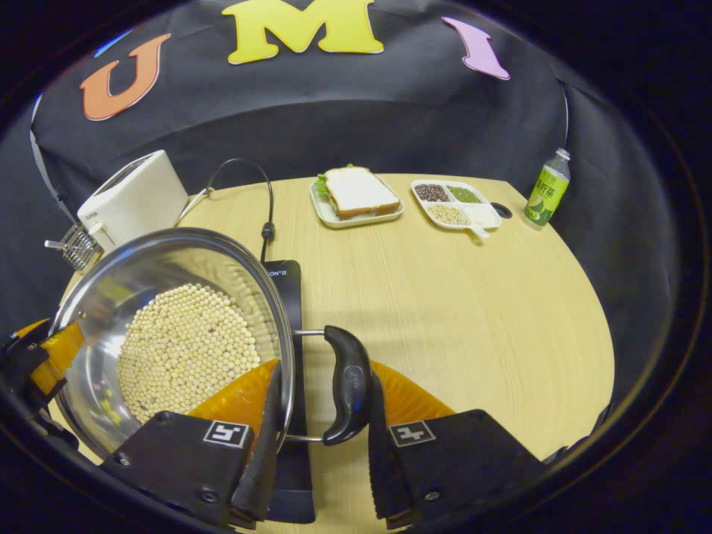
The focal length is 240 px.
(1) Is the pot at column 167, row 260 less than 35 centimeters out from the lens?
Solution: yes
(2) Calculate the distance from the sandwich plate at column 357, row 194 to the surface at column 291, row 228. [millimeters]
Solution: 126 millimeters
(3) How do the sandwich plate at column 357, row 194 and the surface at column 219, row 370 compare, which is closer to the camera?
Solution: the surface at column 219, row 370
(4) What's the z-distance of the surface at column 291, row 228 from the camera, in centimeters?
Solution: 37.5 centimeters
